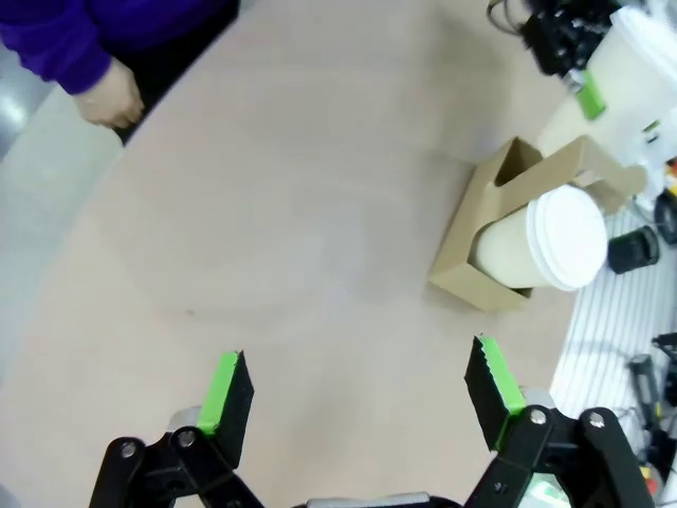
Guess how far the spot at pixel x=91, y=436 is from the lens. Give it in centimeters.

31.5 cm from the camera.

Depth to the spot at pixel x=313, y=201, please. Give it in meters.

It's roughly 0.419 m from the lens.

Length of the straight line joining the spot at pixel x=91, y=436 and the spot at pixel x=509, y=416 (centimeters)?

Approximately 40.4 cm.

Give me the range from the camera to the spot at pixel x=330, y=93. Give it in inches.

Maybe 18.0 in.

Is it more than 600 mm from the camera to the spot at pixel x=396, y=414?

no

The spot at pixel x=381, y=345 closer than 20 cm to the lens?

no

